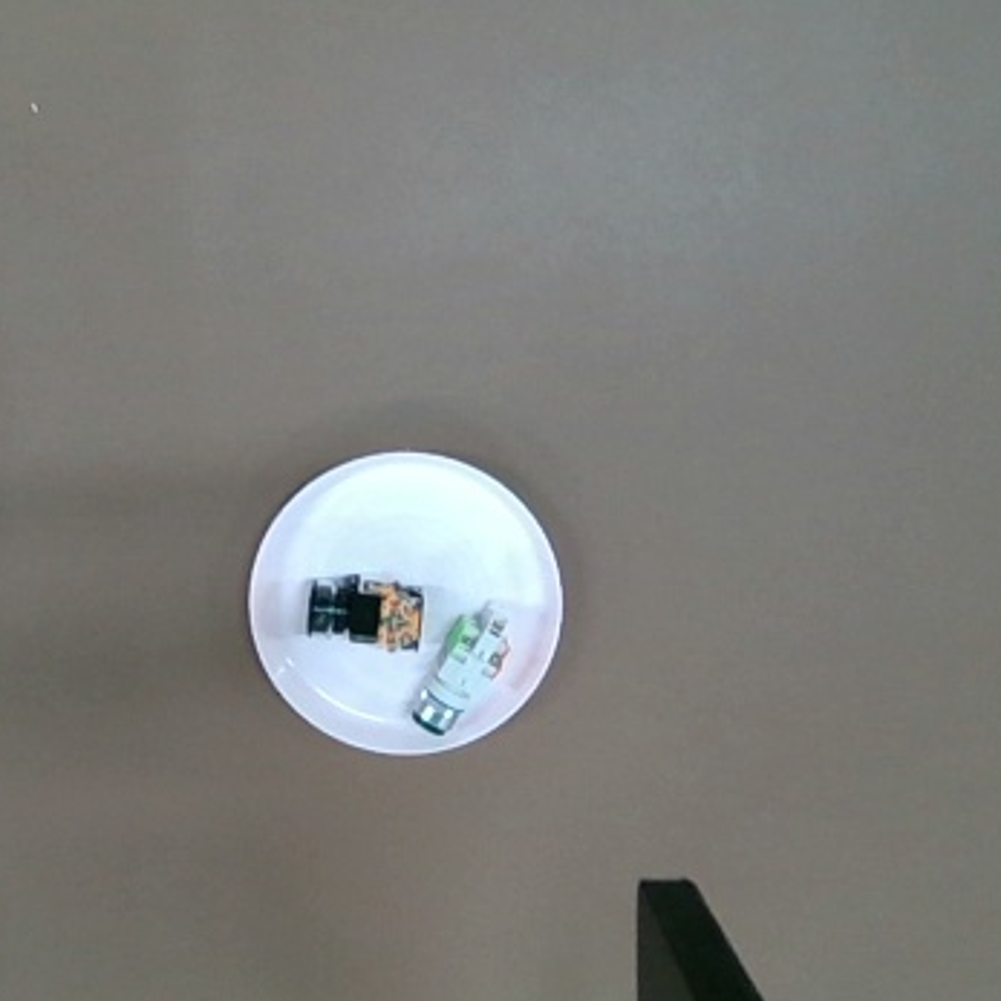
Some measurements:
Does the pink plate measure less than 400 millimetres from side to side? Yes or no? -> yes
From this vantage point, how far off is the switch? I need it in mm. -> 648
